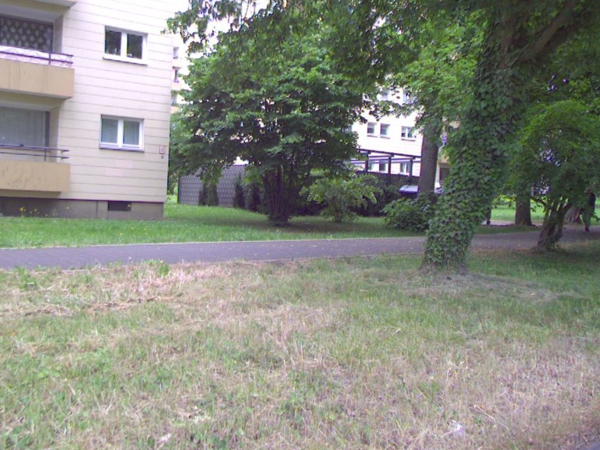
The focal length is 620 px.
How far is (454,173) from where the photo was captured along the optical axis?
8.85 metres

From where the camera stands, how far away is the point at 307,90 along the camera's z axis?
54.1ft

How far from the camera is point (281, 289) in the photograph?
7.01m

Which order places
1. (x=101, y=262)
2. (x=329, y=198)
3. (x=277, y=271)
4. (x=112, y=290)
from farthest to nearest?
(x=329, y=198), (x=277, y=271), (x=101, y=262), (x=112, y=290)

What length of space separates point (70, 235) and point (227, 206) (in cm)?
1587

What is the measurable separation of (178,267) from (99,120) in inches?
432

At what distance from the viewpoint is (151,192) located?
63.4 feet

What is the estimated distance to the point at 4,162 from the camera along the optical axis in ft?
51.9

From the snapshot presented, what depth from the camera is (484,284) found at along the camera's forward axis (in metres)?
8.48

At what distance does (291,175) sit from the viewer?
19244mm

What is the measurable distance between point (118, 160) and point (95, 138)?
38.6 inches

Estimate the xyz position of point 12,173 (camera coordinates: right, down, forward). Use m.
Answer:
(-7.78, -1.32, 15.96)

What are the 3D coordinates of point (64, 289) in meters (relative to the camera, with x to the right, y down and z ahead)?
(-2.56, 0.68, 6.55)

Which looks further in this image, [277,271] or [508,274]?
[508,274]

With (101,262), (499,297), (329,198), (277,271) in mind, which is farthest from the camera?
(329,198)

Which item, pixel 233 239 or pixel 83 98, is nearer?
pixel 233 239

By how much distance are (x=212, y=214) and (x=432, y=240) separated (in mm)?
13856

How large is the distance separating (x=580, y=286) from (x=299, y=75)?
978 cm

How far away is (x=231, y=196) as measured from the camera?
2718 cm

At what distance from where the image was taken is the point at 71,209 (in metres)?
17.8

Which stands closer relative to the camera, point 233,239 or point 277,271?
point 277,271

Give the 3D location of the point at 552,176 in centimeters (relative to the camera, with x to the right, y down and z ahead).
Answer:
(425, -81, 1142)

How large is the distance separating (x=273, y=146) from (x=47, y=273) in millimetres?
9769
